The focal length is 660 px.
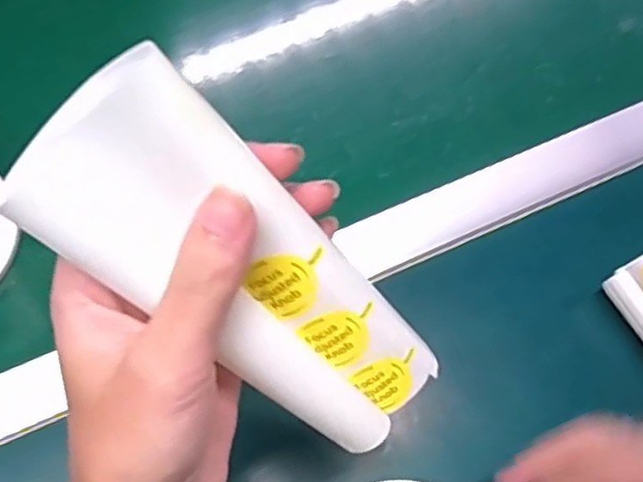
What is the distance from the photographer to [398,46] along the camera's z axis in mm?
523

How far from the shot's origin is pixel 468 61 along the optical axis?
0.519 meters

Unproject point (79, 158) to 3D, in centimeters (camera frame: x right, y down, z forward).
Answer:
(-6.7, -2.2, 17.8)

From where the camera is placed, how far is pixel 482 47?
52.5 cm

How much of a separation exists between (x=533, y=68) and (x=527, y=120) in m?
0.049

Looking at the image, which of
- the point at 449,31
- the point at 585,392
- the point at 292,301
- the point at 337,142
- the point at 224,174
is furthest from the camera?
the point at 449,31

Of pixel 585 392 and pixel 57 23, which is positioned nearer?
pixel 585 392

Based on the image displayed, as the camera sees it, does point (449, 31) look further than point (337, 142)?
Yes

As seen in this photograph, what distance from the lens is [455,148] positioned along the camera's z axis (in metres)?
0.478

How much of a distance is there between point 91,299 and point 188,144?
0.198 ft

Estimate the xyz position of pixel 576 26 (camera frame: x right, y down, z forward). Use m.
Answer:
(0.185, -0.156, 0.528)

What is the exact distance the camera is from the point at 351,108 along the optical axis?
49.0cm

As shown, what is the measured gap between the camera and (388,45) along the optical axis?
523 mm

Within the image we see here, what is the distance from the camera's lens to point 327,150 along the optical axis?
47.4 cm

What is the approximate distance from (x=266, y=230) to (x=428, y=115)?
313 millimetres

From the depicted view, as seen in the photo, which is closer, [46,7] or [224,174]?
[224,174]

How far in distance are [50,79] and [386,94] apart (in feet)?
2.347

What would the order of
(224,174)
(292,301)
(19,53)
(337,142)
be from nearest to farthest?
1. (224,174)
2. (292,301)
3. (337,142)
4. (19,53)

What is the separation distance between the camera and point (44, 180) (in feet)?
0.584

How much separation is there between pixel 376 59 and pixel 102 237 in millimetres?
363

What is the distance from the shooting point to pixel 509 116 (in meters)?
0.491

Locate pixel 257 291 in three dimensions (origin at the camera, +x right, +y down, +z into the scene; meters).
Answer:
(-0.022, 0.017, 0.214)

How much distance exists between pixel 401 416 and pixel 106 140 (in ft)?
0.913
